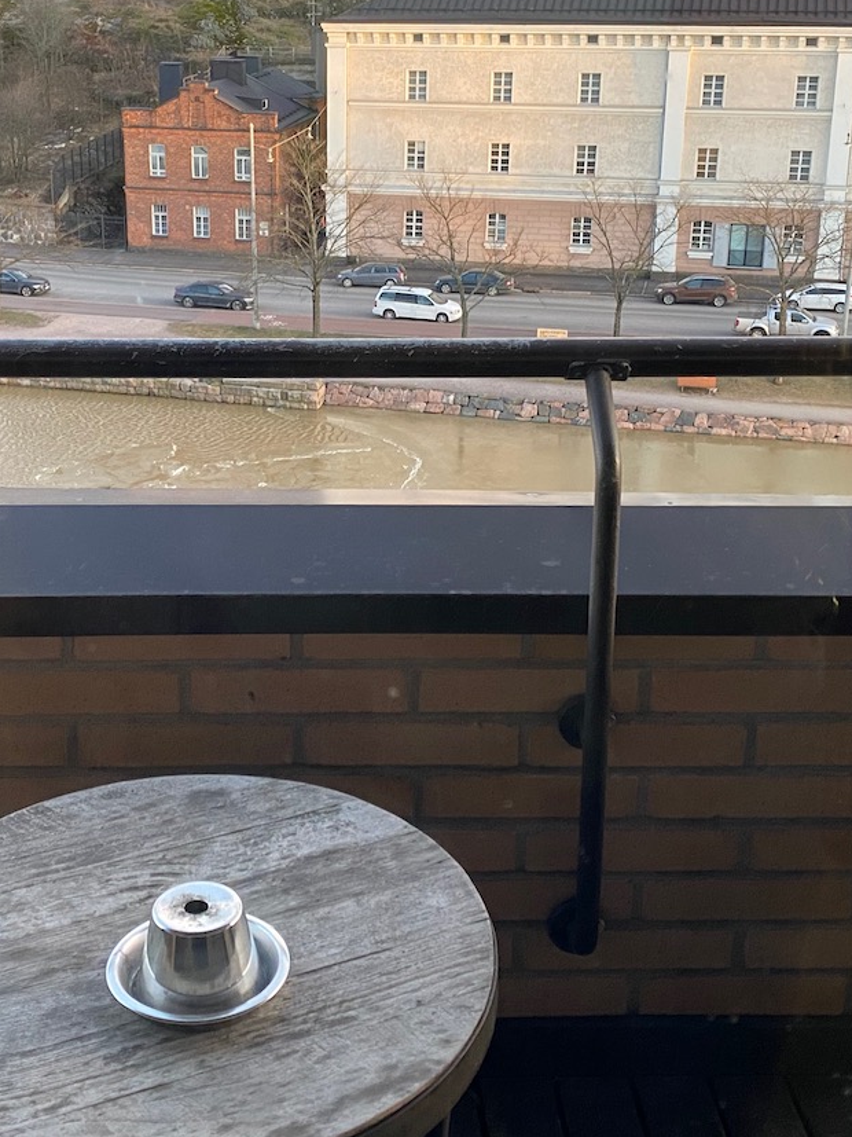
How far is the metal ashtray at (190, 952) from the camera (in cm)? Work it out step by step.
Edge pixels: (106, 962), (290, 962)
True size ≈ 11.2 cm
Size in pixels = 290 - 106 = 184 px
Focal length ≈ 1360 px
Distance = focal length · true size / size in pixels = 1360 · 11.2 / 184 = 82.8 cm
